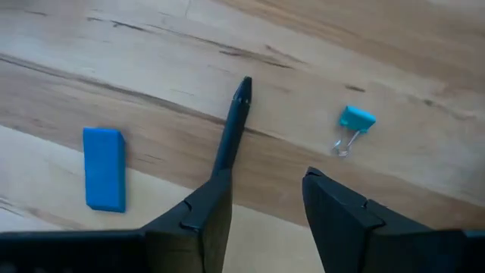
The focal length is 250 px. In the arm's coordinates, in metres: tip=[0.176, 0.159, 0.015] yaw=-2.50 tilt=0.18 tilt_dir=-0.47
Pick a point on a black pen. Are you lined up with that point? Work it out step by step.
Black pen: at (232, 126)
Going straight down, the gripper lands at: (271, 162)
Gap right in the picture ≈ -0.019 m
Gap up in the picture ≈ 0.021 m
Picture right, in the arm's axes = (cos(yaw), sin(yaw)) = (cos(-2.50), sin(-2.50)) = (-0.801, -0.598)
Picture up, in the arm's axes = (-sin(yaw), cos(yaw)) = (0.598, -0.801)
Move = gap right × picture right + gap up × picture up = -0.019 × (-0.801, -0.598) + 0.021 × (0.598, -0.801) = (0.028, -0.005) m
New position = tip + move = (0.176, 0.159) + (0.028, -0.005) = (0.204, 0.154) m
Distance to move = √(0.028² + (-0.005)²) = 0.028 m
Lined up (within 0.02 m)? 0.028 ≥ 0.02, so no
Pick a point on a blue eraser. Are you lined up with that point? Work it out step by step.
Blue eraser: at (104, 167)
Going straight down, the gripper lands at: (271, 162)
Gap right in the picture ≈ -0.091 m
Gap up in the picture ≈ -0.003 m
Picture right, in the arm's axes = (cos(yaw), sin(yaw)) = (cos(-2.50), sin(-2.50)) = (-0.801, -0.598)
Picture up, in the arm's axes = (-sin(yaw), cos(yaw)) = (0.598, -0.801)
Move = gap right × picture right + gap up × picture up = -0.091 × (-0.801, -0.598) + (-0.003) × (0.598, -0.801) = (0.071, 0.057) m
New position = tip + move = (0.176, 0.159) + (0.071, 0.057) = (0.247, 0.216) m
Distance to move = √(0.071² + 0.057²) = 0.091 m
Lined up (within 0.02 m)? 0.091 ≥ 0.02, so no
